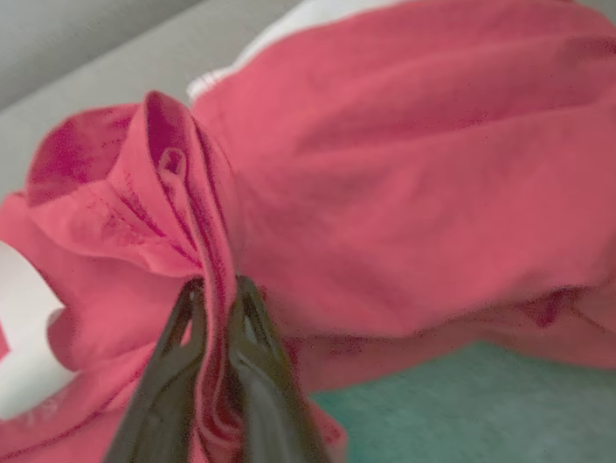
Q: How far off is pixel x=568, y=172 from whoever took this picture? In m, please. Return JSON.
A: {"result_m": 0.141}
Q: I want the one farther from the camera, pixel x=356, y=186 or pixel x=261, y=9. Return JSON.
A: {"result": "pixel x=261, y=9"}
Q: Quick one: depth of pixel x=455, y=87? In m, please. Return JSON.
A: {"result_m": 0.163}
